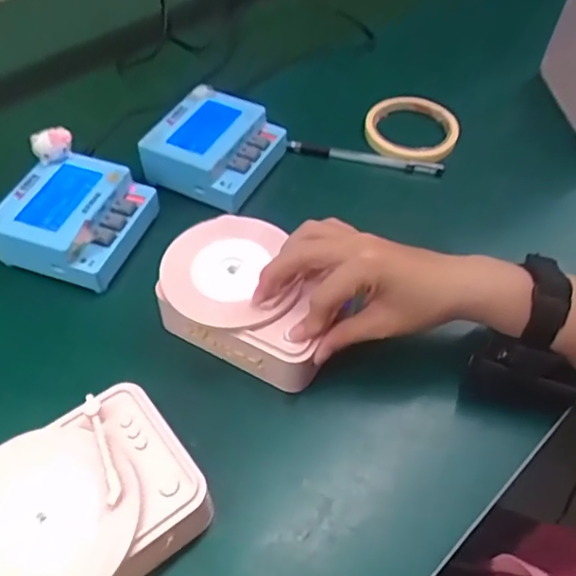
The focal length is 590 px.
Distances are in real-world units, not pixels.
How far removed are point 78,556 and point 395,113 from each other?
0.499 m

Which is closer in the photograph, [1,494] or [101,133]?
[1,494]

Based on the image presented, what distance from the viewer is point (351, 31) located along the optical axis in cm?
73.7

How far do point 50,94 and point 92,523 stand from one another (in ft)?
1.809

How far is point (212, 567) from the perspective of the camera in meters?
0.473

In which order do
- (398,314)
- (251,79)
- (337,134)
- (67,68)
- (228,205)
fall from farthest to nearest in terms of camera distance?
1. (337,134)
2. (251,79)
3. (67,68)
4. (228,205)
5. (398,314)

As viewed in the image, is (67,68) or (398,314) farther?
(67,68)

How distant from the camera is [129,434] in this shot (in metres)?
0.350

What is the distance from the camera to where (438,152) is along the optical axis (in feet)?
1.847

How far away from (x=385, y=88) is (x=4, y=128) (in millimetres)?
522

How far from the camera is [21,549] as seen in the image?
0.307 metres

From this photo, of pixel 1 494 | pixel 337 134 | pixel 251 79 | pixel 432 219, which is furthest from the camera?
pixel 337 134

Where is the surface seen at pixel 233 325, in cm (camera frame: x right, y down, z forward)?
(-3.7, 2.5, 39.5)

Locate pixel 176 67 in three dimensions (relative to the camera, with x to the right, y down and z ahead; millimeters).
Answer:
(-135, -266, 709)

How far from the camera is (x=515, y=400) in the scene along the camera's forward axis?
0.405m

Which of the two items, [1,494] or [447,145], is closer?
[1,494]

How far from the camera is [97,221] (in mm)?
467

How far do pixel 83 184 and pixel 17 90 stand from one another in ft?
0.962

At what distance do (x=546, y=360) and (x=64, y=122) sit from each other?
1.966 ft

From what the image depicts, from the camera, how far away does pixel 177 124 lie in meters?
0.536

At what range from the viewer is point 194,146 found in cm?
51.0

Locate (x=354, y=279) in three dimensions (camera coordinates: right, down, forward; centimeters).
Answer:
(4.1, -0.5, 36.4)

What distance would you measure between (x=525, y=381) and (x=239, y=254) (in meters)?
0.216
